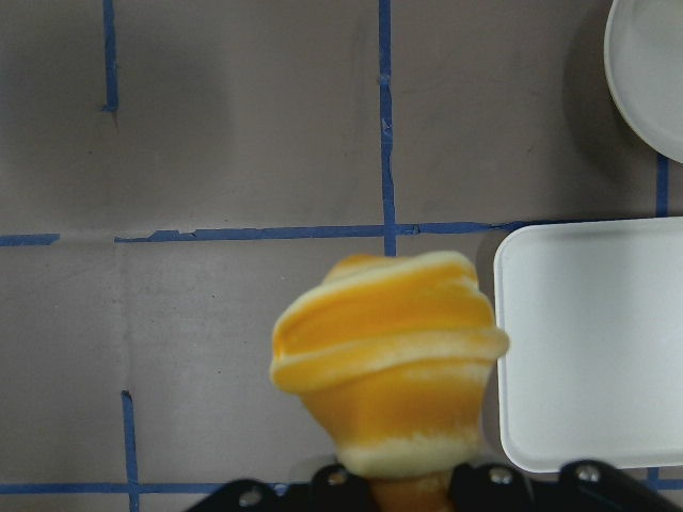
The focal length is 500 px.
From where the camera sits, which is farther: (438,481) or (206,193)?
(206,193)

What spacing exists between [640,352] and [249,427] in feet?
1.180

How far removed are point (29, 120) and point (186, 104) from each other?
145mm

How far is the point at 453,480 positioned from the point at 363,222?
34.1 centimetres

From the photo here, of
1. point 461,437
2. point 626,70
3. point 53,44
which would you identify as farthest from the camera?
point 53,44

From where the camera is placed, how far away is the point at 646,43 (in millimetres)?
414

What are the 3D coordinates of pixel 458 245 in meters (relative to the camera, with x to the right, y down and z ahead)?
(0.102, -0.009, 0.440)

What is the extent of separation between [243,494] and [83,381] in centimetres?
42.7

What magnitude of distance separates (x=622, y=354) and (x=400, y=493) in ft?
1.334

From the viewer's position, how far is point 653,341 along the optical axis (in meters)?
0.438

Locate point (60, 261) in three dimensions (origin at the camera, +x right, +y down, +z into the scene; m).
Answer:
(-0.260, 0.005, 0.455)

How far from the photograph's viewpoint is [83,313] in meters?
0.458

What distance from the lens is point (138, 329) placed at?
45.7 centimetres

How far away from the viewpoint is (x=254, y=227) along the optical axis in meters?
0.446

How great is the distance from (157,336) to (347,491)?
1.279 ft

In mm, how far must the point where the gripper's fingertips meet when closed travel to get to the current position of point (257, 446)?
337

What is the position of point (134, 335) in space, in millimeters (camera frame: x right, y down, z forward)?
(-192, 73, 458)

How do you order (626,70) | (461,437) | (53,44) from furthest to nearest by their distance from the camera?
1. (53,44)
2. (626,70)
3. (461,437)

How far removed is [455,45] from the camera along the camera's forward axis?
1.401 ft

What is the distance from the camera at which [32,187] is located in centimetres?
45.0

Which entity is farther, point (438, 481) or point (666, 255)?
point (666, 255)

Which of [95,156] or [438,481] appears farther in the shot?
[95,156]

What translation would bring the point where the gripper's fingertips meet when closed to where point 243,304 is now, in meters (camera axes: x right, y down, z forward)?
(-0.103, -0.013, 0.292)

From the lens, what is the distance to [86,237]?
0.452 m

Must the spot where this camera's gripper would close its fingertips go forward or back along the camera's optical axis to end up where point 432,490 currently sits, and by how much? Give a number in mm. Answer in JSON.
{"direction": "back", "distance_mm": 51}

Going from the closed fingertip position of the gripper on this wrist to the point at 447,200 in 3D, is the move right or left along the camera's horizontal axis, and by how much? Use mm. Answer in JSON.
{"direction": "right", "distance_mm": 80}

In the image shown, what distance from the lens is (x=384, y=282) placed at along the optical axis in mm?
115
